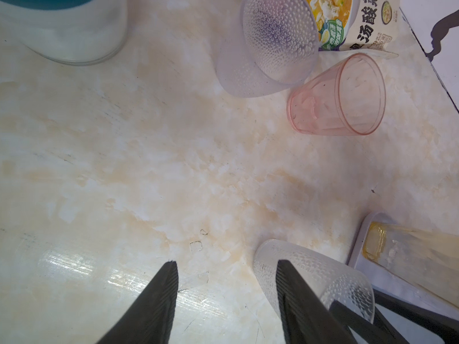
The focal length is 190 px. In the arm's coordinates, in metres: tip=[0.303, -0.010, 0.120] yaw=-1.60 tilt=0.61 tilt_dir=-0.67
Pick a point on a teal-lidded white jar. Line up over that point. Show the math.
Teal-lidded white jar: at (76, 31)
Where the gripper would land: (181, 218)
Gap right in the image ≈ -0.075 m
Gap up in the image ≈ 0.127 m
Image right, in the arm's axes = (cos(yaw), sin(yaw)) = (cos(-1.60), sin(-1.60)) = (-0.029, -1.000)
Image up, in the arm's axes = (-sin(yaw), cos(yaw)) = (1.000, -0.029)
Move = gap right × image right + gap up × image up = -0.075 × (-0.029, -1.000) + 0.127 × (1.000, -0.029) = (0.129, 0.071) m
Target = tip + move = (0.303, -0.010) + (0.129, 0.071) = (0.432, 0.061) m
Distance to move = √(0.129² + 0.071²) = 0.147 m
Lined up to begin with (within 0.02 m)? 0.147 ≥ 0.02, so no
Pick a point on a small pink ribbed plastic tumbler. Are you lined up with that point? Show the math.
Small pink ribbed plastic tumbler: at (338, 104)
Where the gripper would land: (181, 218)
Gap right in the image ≈ 0.125 m
Gap up in the image ≈ 0.101 m
Image right, in the arm's axes = (cos(yaw), sin(yaw)) = (cos(-1.60), sin(-1.60)) = (-0.029, -1.000)
Image up, in the arm's axes = (-sin(yaw), cos(yaw)) = (1.000, -0.029)
Move = gap right × image right + gap up × image up = 0.125 × (-0.029, -1.000) + 0.101 × (1.000, -0.029) = (0.097, -0.128) m
Target = tip + move = (0.303, -0.010) + (0.097, -0.128) = (0.400, -0.138) m
Distance to move = √(0.097² + (-0.128)²) = 0.161 m
Lined up (within 0.02 m)? 0.161 ≥ 0.02, so no
